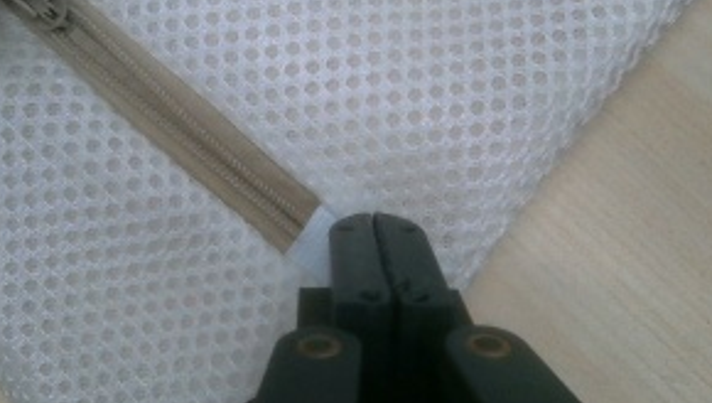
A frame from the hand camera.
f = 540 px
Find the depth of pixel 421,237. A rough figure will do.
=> 3 in
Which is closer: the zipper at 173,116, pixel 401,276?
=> pixel 401,276
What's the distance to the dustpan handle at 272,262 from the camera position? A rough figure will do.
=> The camera can't see the dustpan handle from here.
